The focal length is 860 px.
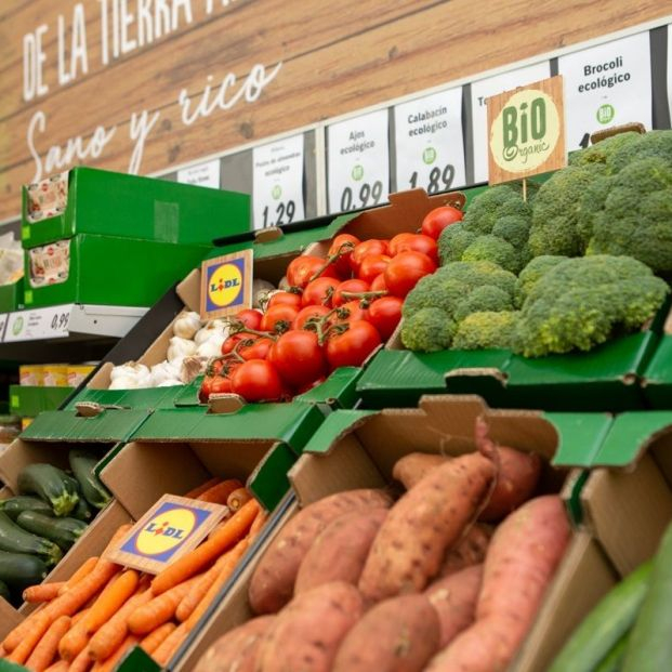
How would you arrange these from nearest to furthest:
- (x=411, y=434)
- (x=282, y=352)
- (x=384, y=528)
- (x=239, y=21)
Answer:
1. (x=384, y=528)
2. (x=411, y=434)
3. (x=282, y=352)
4. (x=239, y=21)

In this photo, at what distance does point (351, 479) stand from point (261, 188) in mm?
2663

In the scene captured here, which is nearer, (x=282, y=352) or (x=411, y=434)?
(x=411, y=434)

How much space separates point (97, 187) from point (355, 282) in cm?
145

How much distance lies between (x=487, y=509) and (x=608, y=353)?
0.33 meters

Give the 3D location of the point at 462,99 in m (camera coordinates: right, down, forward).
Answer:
(0.49, -0.92, 3.34)

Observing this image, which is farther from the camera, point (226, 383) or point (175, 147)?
point (175, 147)

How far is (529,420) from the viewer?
1.42m

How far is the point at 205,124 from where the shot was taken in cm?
453

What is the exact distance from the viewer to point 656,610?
98cm

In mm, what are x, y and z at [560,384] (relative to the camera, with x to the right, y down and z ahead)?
(371, 81, 1422)

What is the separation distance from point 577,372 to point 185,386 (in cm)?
129

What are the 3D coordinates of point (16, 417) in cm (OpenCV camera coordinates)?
(-141, 36, 379)

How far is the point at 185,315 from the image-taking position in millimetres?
3123

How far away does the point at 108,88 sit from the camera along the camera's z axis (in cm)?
520

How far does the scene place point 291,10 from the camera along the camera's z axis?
13.4 ft

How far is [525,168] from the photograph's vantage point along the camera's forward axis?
2064 mm

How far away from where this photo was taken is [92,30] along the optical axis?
5348 millimetres

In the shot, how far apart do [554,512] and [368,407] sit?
23.2 inches

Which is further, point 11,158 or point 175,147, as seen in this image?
point 11,158

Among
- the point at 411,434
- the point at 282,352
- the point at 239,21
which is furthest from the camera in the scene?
the point at 239,21

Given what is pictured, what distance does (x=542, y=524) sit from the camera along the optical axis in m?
1.26

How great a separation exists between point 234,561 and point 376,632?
0.78 meters
